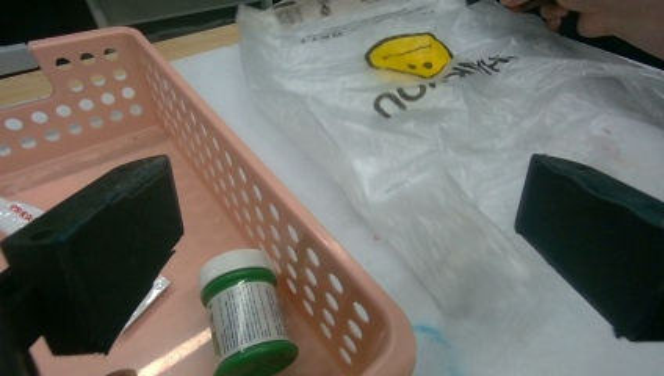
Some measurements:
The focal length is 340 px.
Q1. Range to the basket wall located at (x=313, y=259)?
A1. 0.145 m

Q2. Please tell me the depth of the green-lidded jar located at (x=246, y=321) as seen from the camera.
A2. 0.153 m

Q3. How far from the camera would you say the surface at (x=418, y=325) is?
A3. 0.196 m

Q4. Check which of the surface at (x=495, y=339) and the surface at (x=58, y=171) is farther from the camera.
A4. The surface at (x=58, y=171)

